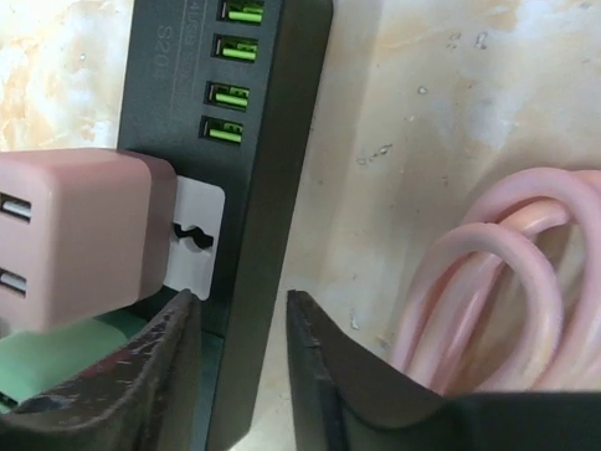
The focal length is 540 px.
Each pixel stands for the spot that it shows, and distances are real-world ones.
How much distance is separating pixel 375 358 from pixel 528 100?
3.33 inches

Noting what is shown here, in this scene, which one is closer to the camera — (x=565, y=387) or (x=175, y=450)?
(x=175, y=450)

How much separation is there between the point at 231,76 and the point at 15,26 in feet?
0.428

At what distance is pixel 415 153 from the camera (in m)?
0.155

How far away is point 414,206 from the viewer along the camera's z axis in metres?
0.157

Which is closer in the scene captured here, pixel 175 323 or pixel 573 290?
pixel 175 323

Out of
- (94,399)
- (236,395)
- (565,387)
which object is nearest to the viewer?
(94,399)

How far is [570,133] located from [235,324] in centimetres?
10.2

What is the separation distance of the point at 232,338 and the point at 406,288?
5.3 cm

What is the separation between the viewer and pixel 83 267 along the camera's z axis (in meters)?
0.125

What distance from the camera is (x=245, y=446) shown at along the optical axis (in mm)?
193

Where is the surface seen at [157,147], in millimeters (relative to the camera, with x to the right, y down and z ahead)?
(-41, -22, 151)

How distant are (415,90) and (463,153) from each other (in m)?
0.022

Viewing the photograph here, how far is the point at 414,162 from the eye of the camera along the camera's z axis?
0.510 ft

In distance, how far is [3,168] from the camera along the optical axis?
116mm

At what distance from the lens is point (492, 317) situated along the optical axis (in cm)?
14.6

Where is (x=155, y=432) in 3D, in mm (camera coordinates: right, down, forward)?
(-21, 29, 75)

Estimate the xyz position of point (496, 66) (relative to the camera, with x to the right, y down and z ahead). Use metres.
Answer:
(0.051, -0.041, 0.144)

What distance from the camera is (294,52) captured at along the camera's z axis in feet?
0.467

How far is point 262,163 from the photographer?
144 mm

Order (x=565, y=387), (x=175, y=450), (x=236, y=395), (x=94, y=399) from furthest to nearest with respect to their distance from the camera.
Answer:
(x=236, y=395) → (x=565, y=387) → (x=175, y=450) → (x=94, y=399)

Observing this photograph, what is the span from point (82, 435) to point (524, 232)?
0.113m
